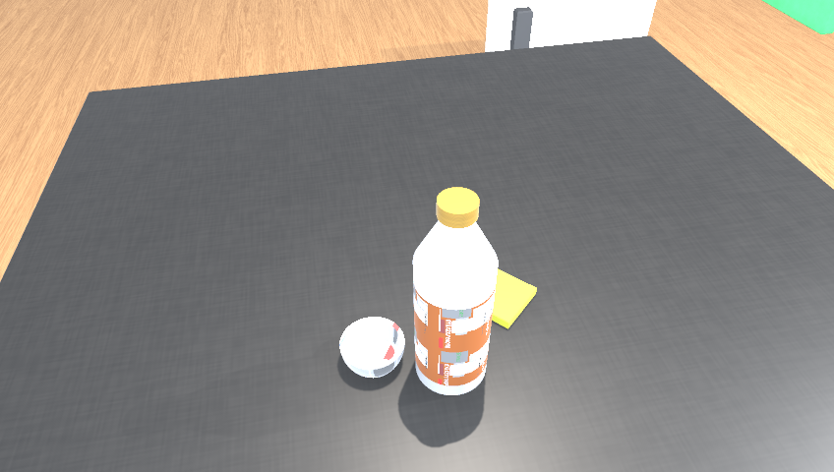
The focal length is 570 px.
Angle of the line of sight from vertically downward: 47°
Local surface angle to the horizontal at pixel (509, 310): 1°
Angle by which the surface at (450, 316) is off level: 90°
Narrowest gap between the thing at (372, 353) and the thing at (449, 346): 0.010 meters
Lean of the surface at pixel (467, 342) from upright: 0°
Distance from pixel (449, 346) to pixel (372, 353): 0.107 meters
